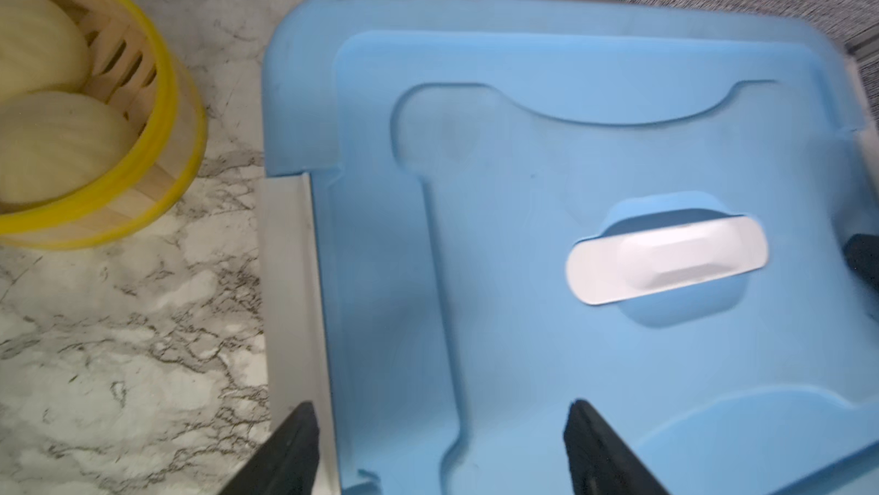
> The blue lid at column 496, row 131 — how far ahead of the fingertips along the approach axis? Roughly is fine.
9 centimeters
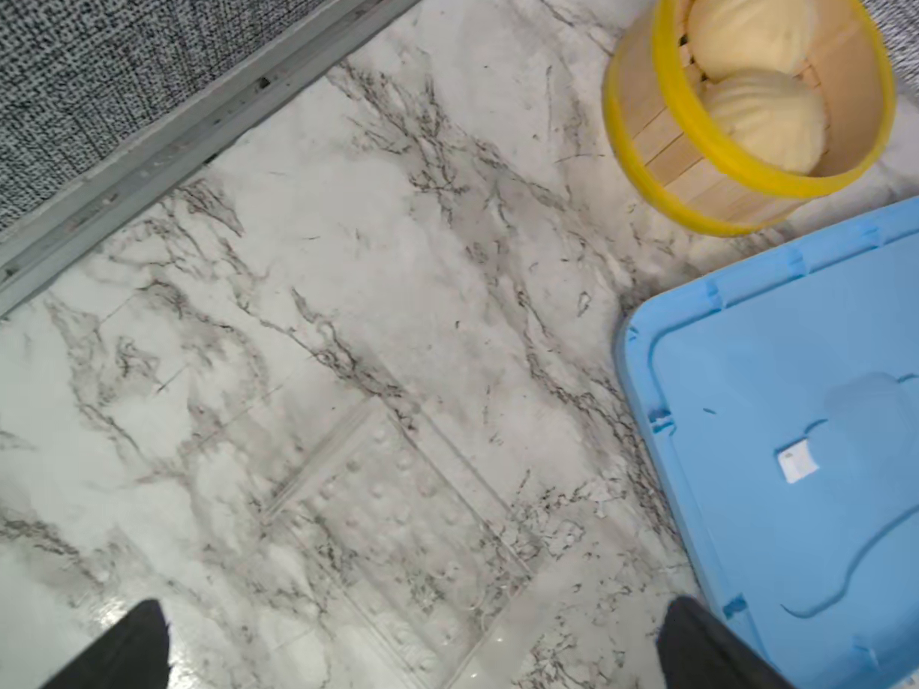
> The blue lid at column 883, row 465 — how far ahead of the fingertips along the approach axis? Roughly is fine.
20 centimeters
